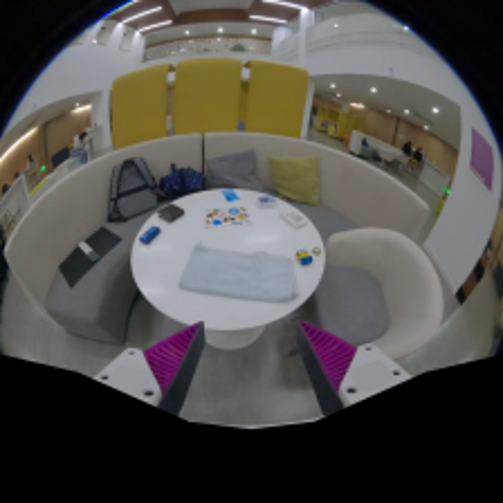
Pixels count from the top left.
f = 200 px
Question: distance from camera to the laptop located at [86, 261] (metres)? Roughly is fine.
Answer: I'd say 0.88 metres.

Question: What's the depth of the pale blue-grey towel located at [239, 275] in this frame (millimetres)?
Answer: About 651 millimetres.

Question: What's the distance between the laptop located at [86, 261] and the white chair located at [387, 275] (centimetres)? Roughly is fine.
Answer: That's roughly 176 centimetres.

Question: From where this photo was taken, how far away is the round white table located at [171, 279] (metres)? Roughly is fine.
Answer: Estimated at 0.63 metres.

